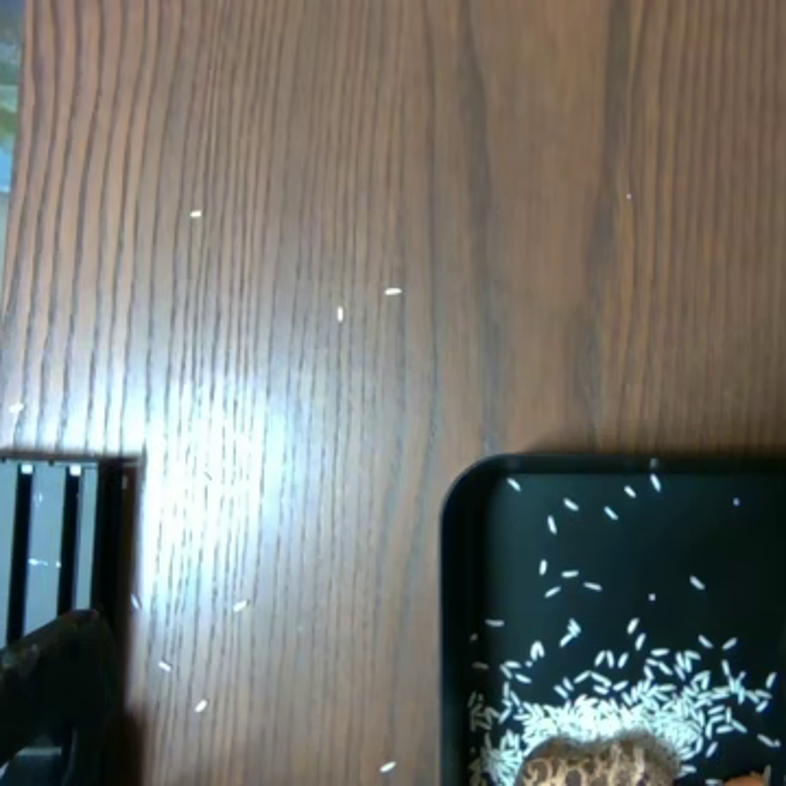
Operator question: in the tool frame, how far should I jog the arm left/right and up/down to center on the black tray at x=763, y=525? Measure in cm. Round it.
right: 13 cm and down: 10 cm
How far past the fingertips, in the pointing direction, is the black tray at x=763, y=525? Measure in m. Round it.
approximately 0.16 m
